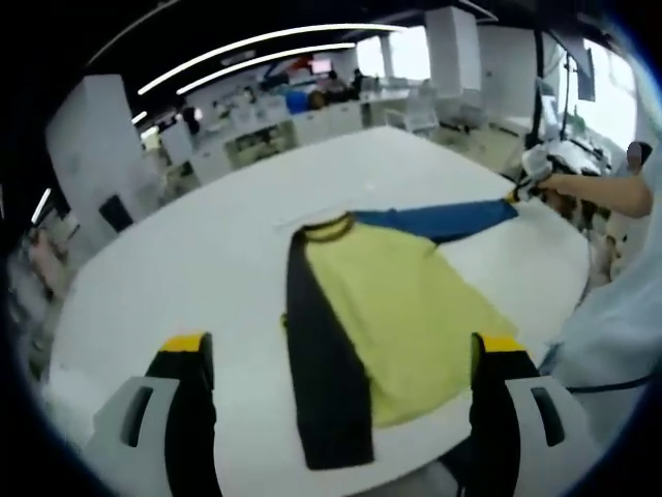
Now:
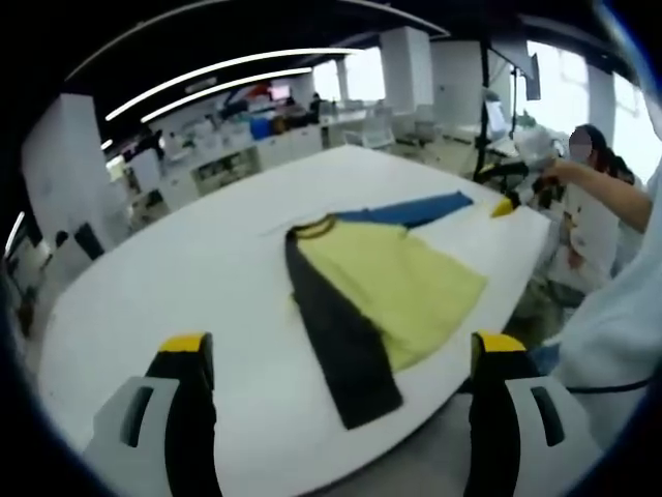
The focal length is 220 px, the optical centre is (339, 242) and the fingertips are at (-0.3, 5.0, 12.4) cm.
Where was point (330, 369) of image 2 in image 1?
[304, 407]
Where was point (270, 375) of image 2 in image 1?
[248, 396]
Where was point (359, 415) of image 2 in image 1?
[325, 459]
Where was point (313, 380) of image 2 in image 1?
[286, 414]
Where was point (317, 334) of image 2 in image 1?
[298, 366]
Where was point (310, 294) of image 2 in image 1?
[302, 318]
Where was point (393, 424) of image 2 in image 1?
[359, 476]
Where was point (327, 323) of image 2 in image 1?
[314, 351]
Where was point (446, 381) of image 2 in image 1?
[427, 448]
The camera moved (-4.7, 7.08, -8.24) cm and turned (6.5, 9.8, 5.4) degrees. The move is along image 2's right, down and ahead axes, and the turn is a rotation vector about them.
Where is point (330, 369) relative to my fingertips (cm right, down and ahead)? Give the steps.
Same point in image 1: (304, 407)
Lens distortion: too large to triangulate
Depth by eye ≈ 27.2 cm
Right of the camera ≈ -1.3 cm
Down from the camera ≈ 17.8 cm
From the fingertips = (right, down, depth) - fingertips = (-1.3, 17.8, 27.2) - (-0.3, 5.0, 12.4) = (-1.0, 12.8, 14.8) cm
Between the fingers? no
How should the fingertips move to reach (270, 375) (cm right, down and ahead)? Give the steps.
Same point in image 1: (248, 396)
Lens distortion: too large to triangulate
Depth by eye ≈ 28.3 cm
Right of the camera ≈ -10.7 cm
Down from the camera ≈ 20.6 cm
From the fingertips = (right, down, depth) - fingertips = (-10.7, 20.6, 28.3) - (-0.3, 5.0, 12.4) = (-10.4, 15.6, 15.9) cm
Between the fingers? no
